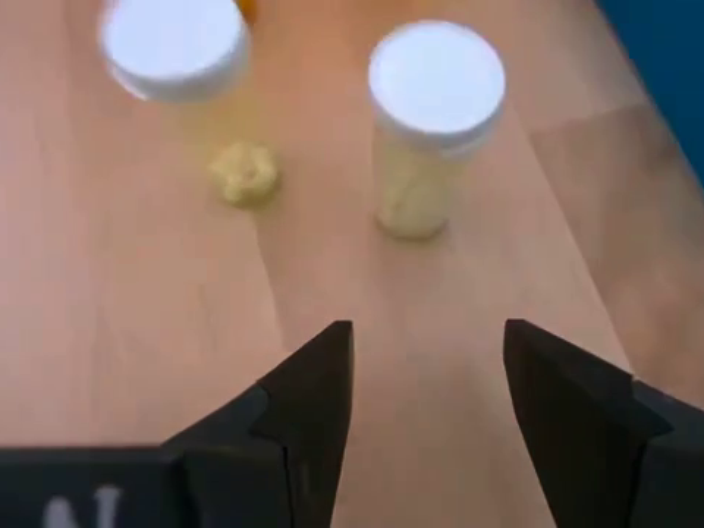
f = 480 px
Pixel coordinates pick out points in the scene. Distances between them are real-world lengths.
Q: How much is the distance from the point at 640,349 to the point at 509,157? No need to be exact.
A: 71 mm.
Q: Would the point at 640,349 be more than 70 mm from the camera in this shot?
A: Yes.
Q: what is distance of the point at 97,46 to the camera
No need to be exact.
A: 172 mm.
